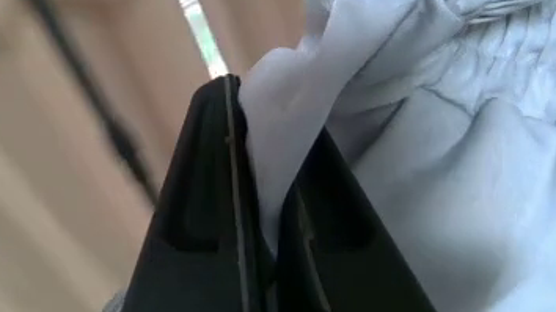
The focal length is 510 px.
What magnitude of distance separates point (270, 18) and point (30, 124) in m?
0.397

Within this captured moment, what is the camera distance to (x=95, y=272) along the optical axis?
1009mm

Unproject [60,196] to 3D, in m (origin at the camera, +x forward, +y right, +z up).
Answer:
(0.856, -0.375, -0.071)

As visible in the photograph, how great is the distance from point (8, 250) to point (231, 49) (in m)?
0.574

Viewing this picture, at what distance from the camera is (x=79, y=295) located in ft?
3.444

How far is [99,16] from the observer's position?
2.176 ft

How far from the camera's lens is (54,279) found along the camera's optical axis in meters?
1.002

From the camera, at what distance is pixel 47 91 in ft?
2.325

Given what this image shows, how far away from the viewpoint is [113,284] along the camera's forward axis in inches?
41.43

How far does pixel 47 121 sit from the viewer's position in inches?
29.36

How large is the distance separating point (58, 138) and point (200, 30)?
0.284 meters

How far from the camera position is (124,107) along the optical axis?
0.788 meters

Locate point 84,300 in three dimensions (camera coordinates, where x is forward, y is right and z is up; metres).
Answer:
(1.066, -0.409, -0.305)

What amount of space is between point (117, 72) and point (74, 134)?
0.124m

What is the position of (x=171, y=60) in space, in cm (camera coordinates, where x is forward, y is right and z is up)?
(72.0, -15.2, 13.8)

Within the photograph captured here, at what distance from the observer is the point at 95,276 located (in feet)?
3.348

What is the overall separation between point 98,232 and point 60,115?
0.933 feet

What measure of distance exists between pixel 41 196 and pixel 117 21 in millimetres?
362
